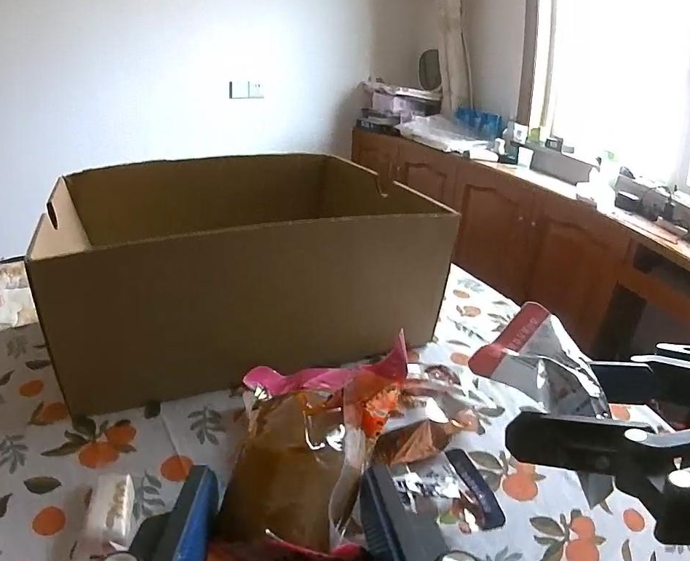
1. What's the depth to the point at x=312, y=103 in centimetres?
Around 213.0cm.
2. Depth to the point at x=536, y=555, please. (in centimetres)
I'd say 20.5cm.
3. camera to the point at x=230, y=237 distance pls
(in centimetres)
It's 25.4cm away.
